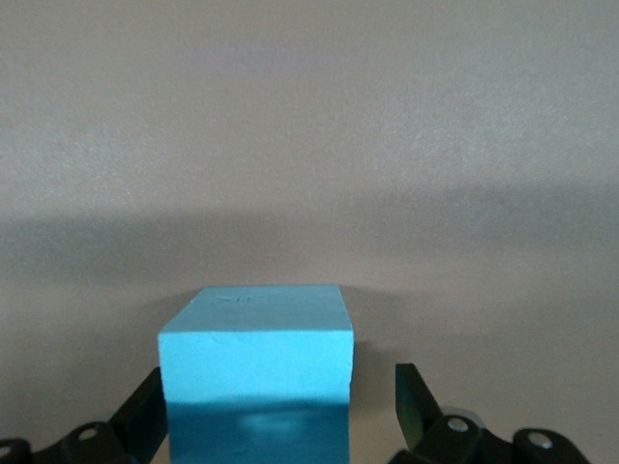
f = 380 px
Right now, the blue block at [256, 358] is 57 mm from the gripper tips.
